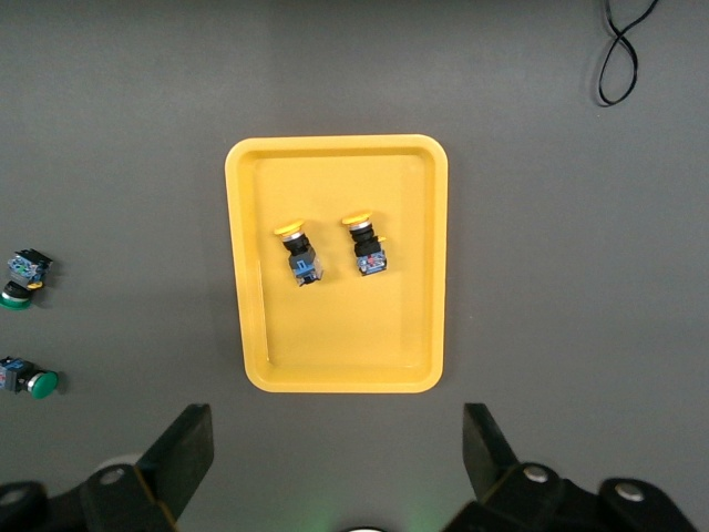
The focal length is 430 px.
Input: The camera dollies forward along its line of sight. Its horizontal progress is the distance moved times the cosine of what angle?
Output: around 75 degrees
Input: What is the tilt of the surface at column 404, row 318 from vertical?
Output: around 90 degrees
